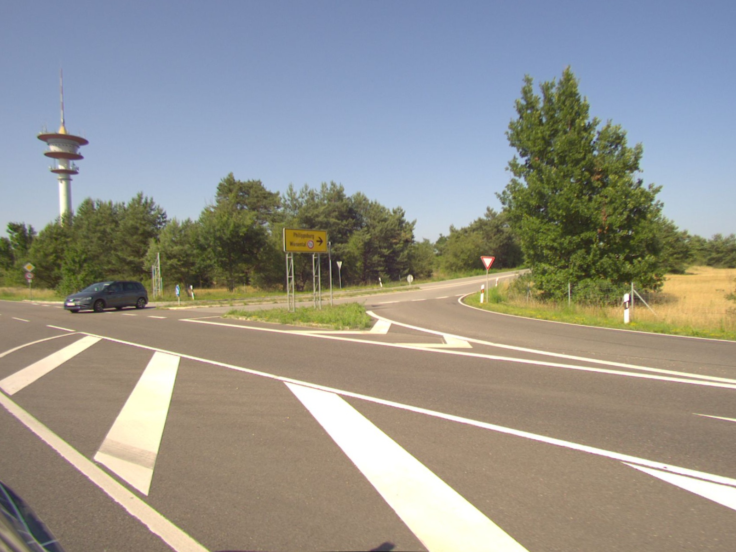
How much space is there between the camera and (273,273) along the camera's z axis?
44.8 metres

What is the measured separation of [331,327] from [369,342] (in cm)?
315

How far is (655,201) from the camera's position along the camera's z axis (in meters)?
19.3

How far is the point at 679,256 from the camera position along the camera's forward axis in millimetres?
19961

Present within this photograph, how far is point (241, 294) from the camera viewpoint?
38.4 m

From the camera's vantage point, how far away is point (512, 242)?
70084 mm

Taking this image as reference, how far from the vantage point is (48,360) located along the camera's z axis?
8.77 metres

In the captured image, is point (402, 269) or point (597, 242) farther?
point (402, 269)

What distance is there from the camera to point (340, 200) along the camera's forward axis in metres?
55.6

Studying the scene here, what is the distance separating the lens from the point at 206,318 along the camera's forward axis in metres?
18.3

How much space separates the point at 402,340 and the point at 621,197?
13.1 m

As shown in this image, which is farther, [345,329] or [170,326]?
[170,326]

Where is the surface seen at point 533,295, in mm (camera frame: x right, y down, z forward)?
(8772, 999, 24195)

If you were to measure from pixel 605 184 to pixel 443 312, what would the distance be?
9390mm

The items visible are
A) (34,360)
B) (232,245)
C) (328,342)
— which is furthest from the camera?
(232,245)

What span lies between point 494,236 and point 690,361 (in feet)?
220

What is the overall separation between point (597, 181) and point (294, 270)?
2909 centimetres

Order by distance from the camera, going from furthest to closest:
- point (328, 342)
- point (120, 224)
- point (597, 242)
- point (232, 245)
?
point (120, 224), point (232, 245), point (597, 242), point (328, 342)

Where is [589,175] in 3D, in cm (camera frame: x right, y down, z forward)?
(943, -417, 1936)

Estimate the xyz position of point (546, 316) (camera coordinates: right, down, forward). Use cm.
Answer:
(697, 152, 1779)

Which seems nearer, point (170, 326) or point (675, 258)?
point (170, 326)

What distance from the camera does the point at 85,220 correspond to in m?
63.0

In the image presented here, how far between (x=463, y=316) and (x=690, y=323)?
7486 millimetres
